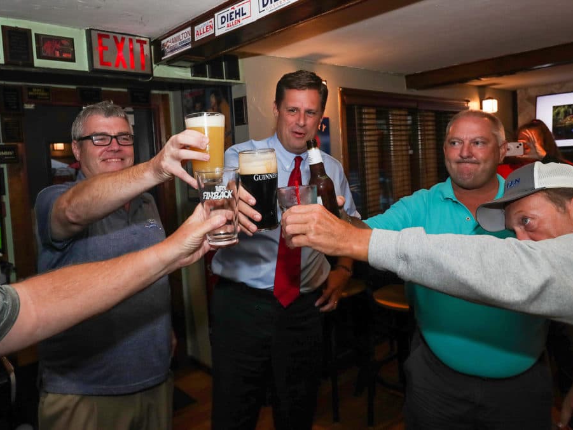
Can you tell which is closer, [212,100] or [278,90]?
[278,90]

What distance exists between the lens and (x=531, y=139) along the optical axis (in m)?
4.03

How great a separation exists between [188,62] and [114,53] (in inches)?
21.2

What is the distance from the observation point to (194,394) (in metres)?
3.91

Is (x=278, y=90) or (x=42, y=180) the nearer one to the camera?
(x=278, y=90)

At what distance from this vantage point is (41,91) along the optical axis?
3.46 metres

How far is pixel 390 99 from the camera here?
517 centimetres

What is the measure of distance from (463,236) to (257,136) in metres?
2.84

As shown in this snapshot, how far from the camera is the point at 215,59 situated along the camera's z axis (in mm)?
3667

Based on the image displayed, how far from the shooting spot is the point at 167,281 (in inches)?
77.8

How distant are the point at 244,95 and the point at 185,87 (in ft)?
2.02

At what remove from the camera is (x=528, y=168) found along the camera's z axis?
57.5 inches

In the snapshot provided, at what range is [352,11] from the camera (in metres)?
2.91

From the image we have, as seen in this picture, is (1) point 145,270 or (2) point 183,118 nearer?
(1) point 145,270

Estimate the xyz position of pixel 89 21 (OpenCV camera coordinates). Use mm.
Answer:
(-1297, -1271, 2883)

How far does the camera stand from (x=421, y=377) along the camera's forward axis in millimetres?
1954

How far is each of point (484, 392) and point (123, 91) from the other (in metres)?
3.56

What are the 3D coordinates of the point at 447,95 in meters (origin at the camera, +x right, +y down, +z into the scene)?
(2.30, -1.70, 6.10)

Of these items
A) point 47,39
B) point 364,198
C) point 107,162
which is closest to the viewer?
point 107,162

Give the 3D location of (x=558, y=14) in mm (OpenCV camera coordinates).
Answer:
(2079, -1532, 3238)

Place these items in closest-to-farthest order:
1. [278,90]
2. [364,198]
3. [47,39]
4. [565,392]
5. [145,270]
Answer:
[145,270] < [278,90] < [47,39] < [565,392] < [364,198]

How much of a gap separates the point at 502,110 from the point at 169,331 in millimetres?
7180

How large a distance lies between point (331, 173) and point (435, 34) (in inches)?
79.0
